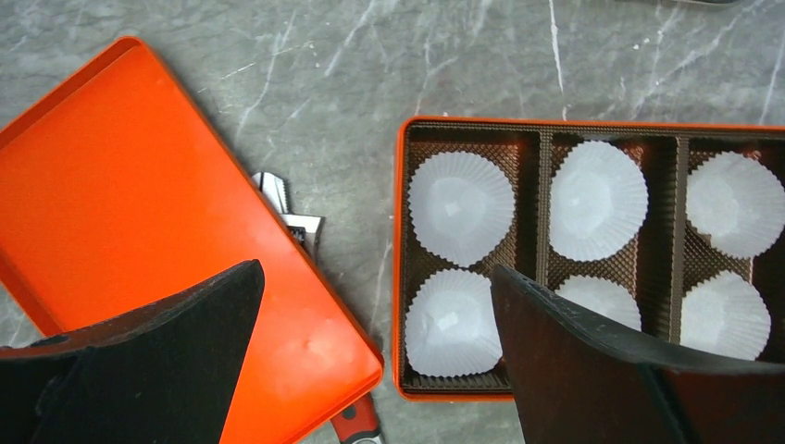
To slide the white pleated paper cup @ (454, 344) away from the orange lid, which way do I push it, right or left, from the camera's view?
Right
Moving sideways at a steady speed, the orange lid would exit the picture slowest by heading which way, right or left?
Right
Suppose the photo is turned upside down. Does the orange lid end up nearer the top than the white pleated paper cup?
No
